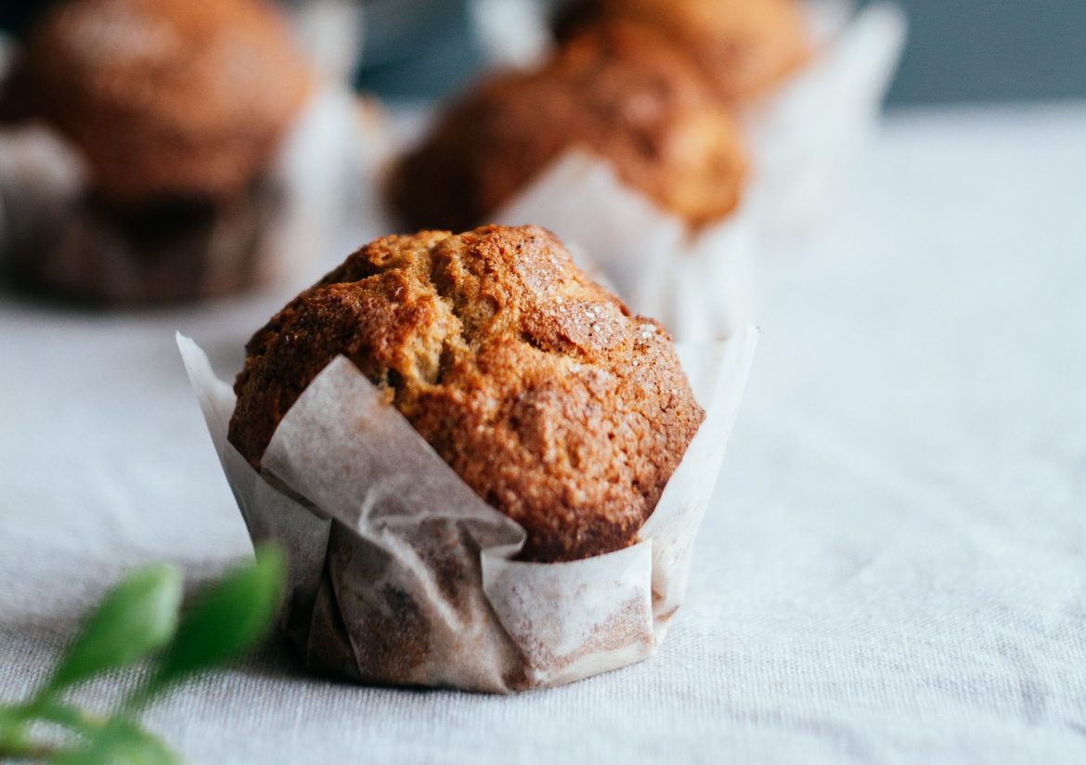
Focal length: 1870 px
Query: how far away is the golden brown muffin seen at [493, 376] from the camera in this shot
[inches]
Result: It's about 10.9in away.
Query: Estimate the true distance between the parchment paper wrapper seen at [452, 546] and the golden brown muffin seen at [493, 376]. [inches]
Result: Close to 1.0in.
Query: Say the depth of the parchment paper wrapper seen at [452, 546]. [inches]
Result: About 10.7in.
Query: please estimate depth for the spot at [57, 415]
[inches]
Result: The camera is 16.1in from the spot at [57, 415].
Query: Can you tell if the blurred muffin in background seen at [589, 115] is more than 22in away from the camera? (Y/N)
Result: N
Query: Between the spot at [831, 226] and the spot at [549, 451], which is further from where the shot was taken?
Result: The spot at [831, 226] is the farther one.
